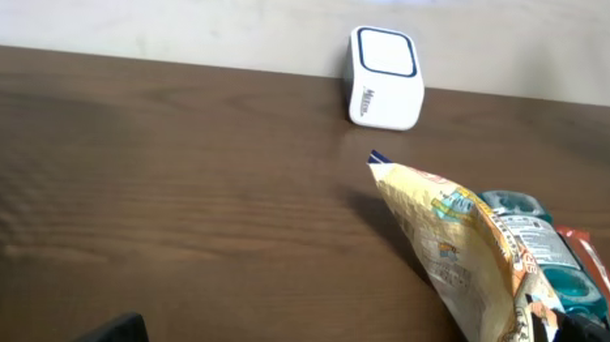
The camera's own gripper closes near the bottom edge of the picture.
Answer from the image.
Relative to the fingertips, the closer of the white barcode scanner and the yellow snack bag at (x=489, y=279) is the yellow snack bag.
